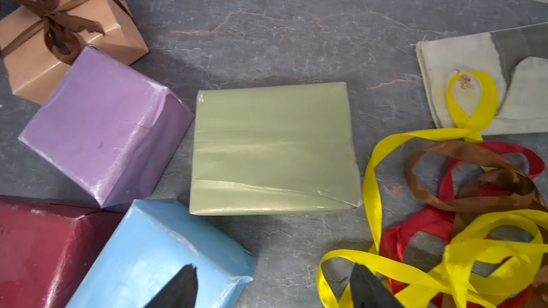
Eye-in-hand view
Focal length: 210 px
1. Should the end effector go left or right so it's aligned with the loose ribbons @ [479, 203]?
Hmm, right.
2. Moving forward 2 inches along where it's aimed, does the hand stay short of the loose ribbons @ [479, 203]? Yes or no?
yes
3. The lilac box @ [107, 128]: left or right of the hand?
I'm going with left.
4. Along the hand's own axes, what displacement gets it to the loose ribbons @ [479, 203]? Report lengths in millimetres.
Move the gripper 230 millimetres to the right, 61 millimetres down and 130 millimetres forward.
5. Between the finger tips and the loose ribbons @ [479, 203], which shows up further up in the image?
The loose ribbons @ [479, 203] is further up in the image.
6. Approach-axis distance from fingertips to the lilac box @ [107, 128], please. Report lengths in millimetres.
157 millimetres ahead.
